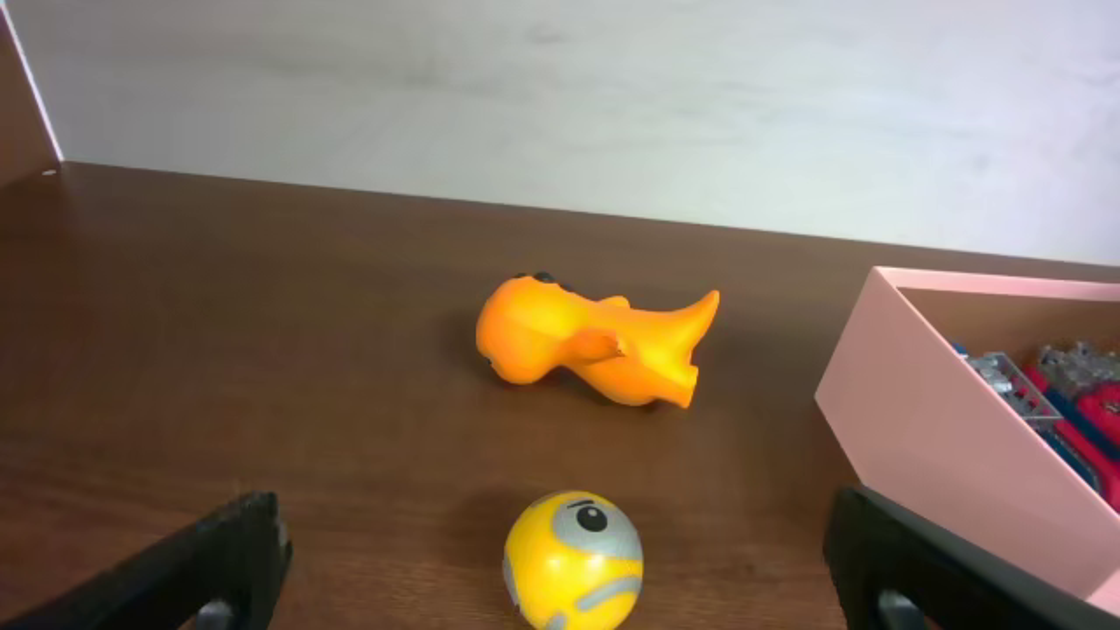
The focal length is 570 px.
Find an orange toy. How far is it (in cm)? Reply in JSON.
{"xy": [623, 347], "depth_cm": 32.1}
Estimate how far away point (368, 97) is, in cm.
56.7
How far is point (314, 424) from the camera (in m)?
0.325
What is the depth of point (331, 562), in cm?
25.5
